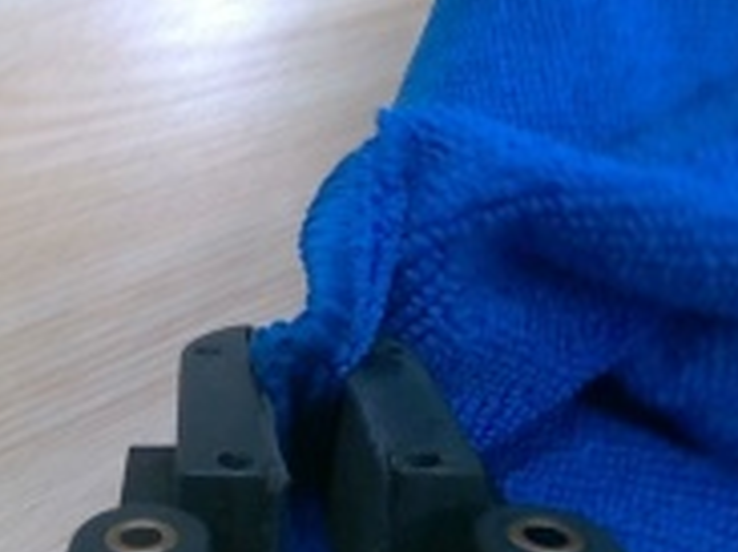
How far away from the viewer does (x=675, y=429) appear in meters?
0.131

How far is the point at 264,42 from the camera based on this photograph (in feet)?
0.716

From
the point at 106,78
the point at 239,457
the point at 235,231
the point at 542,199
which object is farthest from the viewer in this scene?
the point at 106,78

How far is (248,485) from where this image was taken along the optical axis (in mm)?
77

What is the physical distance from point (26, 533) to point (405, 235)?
7.7 cm

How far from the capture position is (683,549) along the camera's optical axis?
114 mm

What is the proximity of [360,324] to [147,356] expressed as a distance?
6.9cm

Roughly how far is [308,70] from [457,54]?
83 millimetres

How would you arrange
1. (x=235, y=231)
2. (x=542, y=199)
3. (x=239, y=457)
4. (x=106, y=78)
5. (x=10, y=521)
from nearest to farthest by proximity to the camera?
(x=239, y=457) → (x=542, y=199) → (x=10, y=521) → (x=235, y=231) → (x=106, y=78)

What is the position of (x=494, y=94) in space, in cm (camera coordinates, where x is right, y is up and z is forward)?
(1.7, 2.5, 13.2)

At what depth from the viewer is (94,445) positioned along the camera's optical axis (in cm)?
14.3

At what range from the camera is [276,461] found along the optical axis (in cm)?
8.1

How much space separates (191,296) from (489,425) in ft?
0.239

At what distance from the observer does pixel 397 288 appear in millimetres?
114

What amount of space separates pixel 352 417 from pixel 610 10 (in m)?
0.079

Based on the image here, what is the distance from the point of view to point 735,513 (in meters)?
0.118

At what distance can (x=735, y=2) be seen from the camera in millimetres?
151

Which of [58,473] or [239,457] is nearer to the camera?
[239,457]

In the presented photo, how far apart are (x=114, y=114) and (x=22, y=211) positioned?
0.034m

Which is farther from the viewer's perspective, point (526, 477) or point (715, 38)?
point (715, 38)

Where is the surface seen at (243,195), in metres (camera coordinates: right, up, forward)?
(-0.027, 0.017, 0.186)

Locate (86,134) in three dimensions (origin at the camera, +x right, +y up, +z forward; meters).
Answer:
(-0.062, 0.031, 0.188)

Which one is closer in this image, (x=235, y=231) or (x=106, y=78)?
(x=235, y=231)
